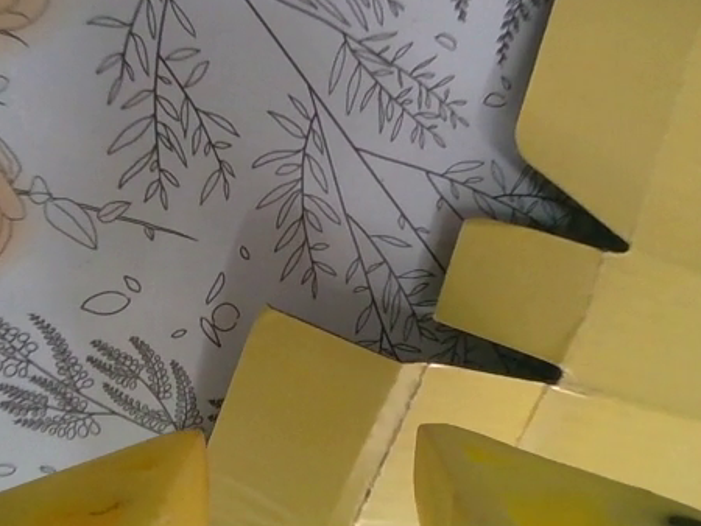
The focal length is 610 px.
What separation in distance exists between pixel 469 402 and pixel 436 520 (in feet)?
0.129

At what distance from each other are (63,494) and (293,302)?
65 millimetres

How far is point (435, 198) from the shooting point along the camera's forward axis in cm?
13.2

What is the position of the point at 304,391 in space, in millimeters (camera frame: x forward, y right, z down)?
(119, -9, 25)

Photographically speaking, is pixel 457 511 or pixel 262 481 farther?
pixel 262 481

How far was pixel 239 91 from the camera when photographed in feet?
0.370

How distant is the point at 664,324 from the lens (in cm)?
13.1

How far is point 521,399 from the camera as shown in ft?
0.410

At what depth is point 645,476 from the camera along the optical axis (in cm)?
14.3

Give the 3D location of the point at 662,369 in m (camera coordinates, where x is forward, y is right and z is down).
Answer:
(0.134, 0.066, 0.022)

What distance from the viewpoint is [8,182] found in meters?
0.104

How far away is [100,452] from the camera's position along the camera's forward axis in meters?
0.123

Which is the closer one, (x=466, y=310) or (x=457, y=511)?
(x=457, y=511)

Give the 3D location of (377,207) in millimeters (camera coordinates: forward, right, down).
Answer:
(129, 5, -12)

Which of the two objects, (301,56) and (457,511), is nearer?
(457,511)

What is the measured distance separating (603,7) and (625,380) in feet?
0.251

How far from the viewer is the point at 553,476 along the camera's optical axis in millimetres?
76

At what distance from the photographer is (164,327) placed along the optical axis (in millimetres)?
120

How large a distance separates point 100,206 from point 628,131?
4.11 inches

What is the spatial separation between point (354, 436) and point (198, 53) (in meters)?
0.078

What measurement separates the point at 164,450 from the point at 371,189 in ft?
0.222
